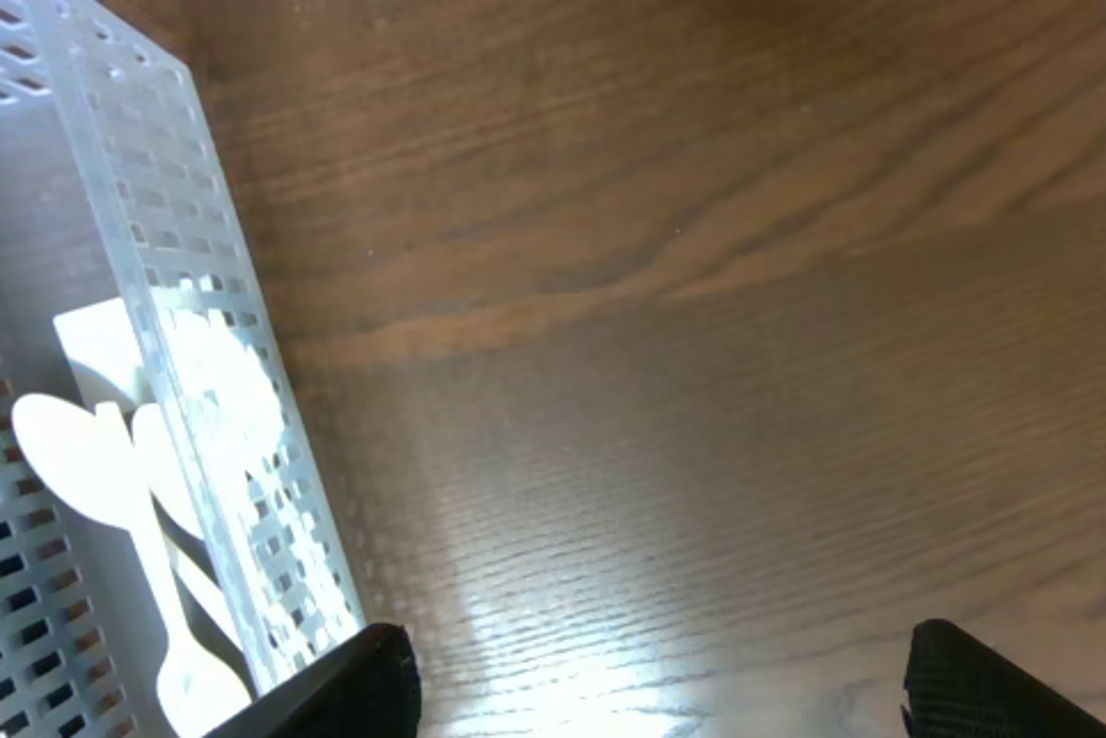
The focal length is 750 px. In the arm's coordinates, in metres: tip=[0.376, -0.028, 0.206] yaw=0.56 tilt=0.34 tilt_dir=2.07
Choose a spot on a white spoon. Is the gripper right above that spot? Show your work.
White spoon: at (76, 443)
Where the gripper would land: (639, 445)
Error right in the picture ≈ -0.224 m
Error up in the picture ≈ 0.001 m
Picture right, in the arm's axes = (cos(yaw), sin(yaw)) = (cos(0.56), sin(0.56)) = (0.847, 0.531)
Picture up, in the arm's axes = (-sin(yaw), cos(yaw)) = (-0.531, 0.847)
Move = error right * picture right + error up * picture up = -0.224 * (0.847, 0.531) + 0.001 * (-0.531, 0.847) = (-0.190, -0.118) m
Target = tip + move = (0.376, -0.028) + (-0.190, -0.118) = (0.186, -0.146) m
Length of the move = sqrt((-0.190)^2 + (-0.118)^2) = 0.224 m
Lined up (within 0.02 m)? 0.224 >= 0.02, so no
